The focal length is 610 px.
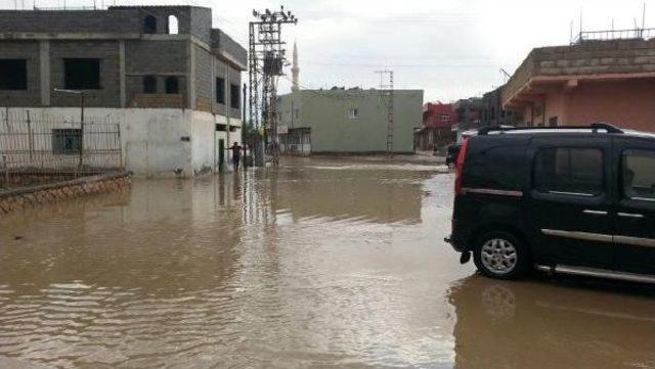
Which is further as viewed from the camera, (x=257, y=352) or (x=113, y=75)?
(x=113, y=75)

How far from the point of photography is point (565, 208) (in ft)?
23.7

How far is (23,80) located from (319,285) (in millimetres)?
26855

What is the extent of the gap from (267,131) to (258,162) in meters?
5.13

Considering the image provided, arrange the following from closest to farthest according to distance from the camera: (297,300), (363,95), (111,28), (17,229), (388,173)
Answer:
(297,300) → (17,229) → (111,28) → (388,173) → (363,95)

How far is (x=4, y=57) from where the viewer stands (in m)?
28.5

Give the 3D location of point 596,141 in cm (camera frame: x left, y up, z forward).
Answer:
(-316, 51, 721)

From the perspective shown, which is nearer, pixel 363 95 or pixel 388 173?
pixel 388 173

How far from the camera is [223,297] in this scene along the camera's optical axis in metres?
6.94

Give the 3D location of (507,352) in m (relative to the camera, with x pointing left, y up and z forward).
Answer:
(-1.54, -1.43, 5.24)

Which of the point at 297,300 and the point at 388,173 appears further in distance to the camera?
the point at 388,173

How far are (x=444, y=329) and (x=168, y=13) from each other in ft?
88.4

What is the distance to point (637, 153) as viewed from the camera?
702 centimetres

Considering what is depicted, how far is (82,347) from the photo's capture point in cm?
529

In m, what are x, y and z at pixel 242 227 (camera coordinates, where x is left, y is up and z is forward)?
(1.75, -0.88, 12.56)

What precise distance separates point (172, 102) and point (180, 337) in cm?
2469

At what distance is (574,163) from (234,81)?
1294 inches

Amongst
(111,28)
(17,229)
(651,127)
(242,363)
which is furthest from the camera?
(111,28)

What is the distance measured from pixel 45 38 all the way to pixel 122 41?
347 centimetres

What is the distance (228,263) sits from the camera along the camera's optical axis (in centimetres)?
890

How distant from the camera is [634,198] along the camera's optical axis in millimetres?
6898

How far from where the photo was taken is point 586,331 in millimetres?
5789

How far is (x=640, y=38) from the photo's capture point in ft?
58.4
